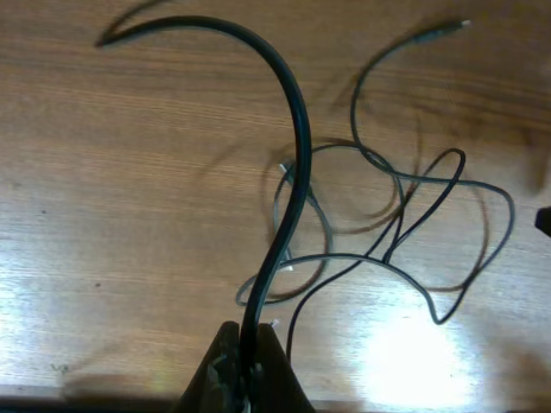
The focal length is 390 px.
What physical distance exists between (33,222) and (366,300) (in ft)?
1.028

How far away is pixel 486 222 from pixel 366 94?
0.169m

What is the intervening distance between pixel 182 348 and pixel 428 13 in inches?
14.46

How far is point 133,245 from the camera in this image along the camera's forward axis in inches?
13.34

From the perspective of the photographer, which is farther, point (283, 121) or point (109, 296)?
point (109, 296)

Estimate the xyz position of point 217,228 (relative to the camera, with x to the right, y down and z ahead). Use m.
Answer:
(-0.052, 0.020, 0.343)

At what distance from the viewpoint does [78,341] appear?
0.359 m

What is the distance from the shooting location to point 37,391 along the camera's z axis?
369 millimetres

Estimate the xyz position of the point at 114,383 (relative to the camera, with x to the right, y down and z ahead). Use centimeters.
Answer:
(-16.1, 17.8, 37.6)

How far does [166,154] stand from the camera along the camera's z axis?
0.320m

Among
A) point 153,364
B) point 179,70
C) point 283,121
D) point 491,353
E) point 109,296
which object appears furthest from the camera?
point 491,353

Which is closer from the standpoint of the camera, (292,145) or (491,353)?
(292,145)

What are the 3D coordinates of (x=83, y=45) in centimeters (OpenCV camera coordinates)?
(-14.9, -12.5, 29.0)

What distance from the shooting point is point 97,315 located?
1.160 ft

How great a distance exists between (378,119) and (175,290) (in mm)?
237

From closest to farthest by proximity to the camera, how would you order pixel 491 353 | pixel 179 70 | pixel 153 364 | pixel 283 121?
pixel 179 70 < pixel 283 121 < pixel 153 364 < pixel 491 353

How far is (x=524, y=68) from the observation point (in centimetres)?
33.2

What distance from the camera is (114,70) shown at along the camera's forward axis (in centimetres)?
29.8

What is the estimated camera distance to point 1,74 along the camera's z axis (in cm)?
28.9

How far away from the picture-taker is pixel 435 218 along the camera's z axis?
0.363 meters

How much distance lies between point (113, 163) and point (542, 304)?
437mm

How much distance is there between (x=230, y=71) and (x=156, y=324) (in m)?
0.241

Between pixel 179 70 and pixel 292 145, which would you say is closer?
pixel 179 70
